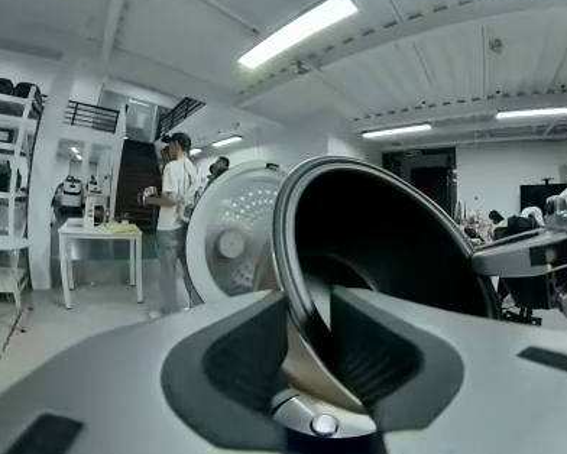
Prompt: How far away does the open rice cooker @ (230, 237) sit from the point where this was shot (cm)?
Response: About 32 centimeters.

Prompt: How far away does the point at (265, 20) sit from the point where this was shot (cm)?
Response: About 150 centimeters.

Prompt: How far away does the point at (269, 74) sit from the point where this was shot (cm)?
Response: About 246 centimeters.

Prompt: How far away does the point at (402, 255) sit from the point where this was shot (cm)?
Response: About 19 centimeters.

